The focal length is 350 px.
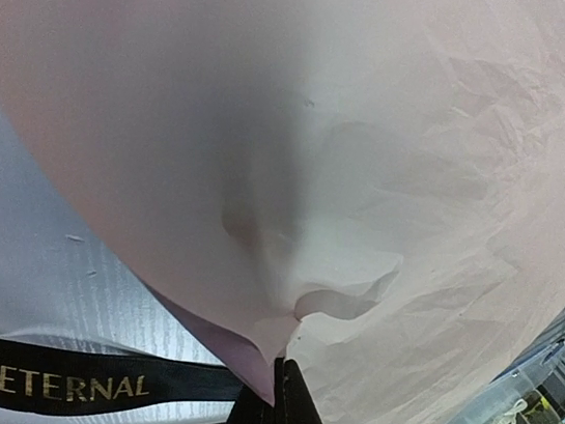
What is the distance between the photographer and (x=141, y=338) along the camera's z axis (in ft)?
0.374

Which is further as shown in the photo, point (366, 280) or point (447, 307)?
point (447, 307)

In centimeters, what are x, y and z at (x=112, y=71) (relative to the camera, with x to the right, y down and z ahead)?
(-3.6, -2.9, 6.4)

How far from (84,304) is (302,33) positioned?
0.101 metres

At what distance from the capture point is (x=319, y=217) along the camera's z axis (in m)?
0.109

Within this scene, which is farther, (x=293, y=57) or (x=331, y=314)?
(x=331, y=314)

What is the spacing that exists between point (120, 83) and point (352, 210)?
0.257 feet

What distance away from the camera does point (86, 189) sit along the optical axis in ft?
0.250

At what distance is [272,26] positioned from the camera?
0.236 ft

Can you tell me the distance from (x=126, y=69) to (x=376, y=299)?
12.7cm

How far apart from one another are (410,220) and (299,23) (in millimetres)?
82

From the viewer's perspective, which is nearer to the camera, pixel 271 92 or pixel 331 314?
pixel 271 92

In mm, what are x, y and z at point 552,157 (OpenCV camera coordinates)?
(145, -27, 150)

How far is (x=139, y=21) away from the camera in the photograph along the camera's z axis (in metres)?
0.061

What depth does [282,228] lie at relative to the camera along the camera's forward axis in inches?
4.16

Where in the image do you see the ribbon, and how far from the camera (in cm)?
(58, 384), 9.7 cm

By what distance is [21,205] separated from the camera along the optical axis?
0.074 meters

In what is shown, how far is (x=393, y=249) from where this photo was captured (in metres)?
0.130
